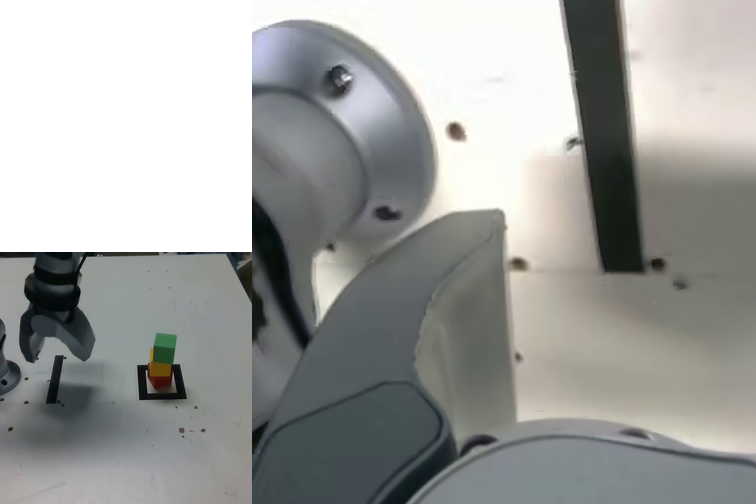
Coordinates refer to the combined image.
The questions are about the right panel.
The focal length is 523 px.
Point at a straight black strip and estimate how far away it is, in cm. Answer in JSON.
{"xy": [598, 104], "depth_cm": 19.3}
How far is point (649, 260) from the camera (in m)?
0.227
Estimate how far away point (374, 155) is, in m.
0.216
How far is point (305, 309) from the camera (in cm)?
18.5
